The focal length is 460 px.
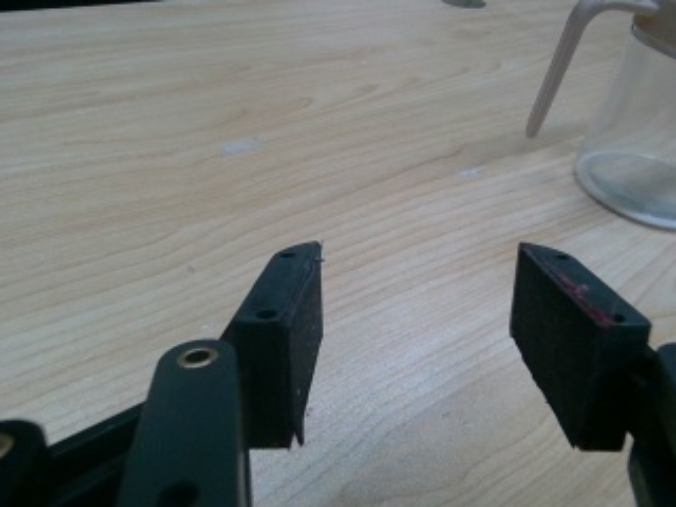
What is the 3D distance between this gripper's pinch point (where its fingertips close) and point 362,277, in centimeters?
7.2

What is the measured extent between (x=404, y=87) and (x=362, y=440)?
251 mm

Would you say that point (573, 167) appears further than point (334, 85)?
No

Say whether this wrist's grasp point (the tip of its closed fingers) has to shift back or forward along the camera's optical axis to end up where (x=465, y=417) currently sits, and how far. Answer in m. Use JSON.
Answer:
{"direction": "forward", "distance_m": 0.028}

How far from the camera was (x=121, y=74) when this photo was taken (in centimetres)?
31.4

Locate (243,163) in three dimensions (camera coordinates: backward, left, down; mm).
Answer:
(-241, 48, -46)

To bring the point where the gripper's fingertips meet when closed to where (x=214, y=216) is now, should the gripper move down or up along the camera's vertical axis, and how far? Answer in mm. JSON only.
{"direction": "up", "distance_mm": 24}

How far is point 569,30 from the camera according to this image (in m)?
0.192

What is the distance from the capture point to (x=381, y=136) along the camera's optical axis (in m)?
0.266

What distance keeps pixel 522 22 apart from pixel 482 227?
342mm

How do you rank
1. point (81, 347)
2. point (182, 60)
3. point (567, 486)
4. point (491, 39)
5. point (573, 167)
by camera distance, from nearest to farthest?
point (567, 486), point (81, 347), point (573, 167), point (182, 60), point (491, 39)

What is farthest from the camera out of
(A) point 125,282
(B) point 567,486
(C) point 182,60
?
(C) point 182,60

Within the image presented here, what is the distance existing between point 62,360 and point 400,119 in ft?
0.704

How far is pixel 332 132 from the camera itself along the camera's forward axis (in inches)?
10.52

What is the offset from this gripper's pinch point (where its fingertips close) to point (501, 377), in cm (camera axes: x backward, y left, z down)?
(-3.8, -3.7, 3.4)

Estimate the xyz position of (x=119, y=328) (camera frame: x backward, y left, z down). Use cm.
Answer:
(-16.4, 7.5, 2.6)

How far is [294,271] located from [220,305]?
91mm

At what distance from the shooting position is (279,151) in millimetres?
251

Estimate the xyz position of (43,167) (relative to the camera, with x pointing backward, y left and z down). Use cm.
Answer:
(-23.4, 14.3, -4.2)

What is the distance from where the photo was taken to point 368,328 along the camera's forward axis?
165 mm

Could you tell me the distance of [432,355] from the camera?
0.514 ft

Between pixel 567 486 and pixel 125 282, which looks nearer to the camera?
pixel 567 486

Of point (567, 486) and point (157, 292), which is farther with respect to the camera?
point (157, 292)

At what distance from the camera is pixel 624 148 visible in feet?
0.665

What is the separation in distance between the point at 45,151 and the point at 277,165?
118 millimetres

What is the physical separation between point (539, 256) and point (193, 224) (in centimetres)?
15.5

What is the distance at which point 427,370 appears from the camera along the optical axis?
6.00 inches
